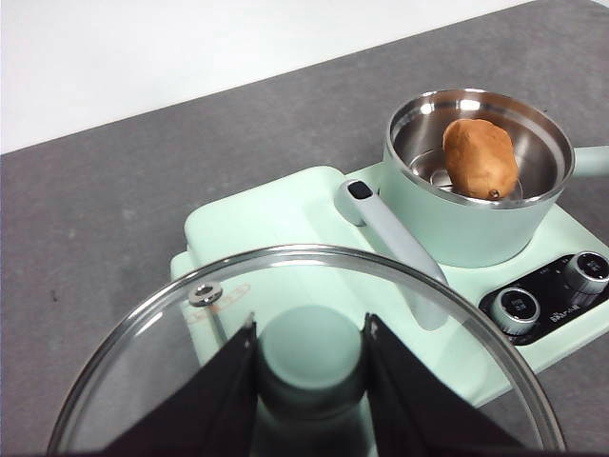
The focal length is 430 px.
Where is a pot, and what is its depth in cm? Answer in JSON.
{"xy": [463, 230], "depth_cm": 35.7}
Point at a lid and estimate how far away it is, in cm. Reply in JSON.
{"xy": [309, 295], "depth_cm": 19.6}
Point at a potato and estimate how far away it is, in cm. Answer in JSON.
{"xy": [479, 149], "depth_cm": 37.3}
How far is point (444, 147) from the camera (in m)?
0.414
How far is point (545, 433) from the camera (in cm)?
14.1
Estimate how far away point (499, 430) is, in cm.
7.1
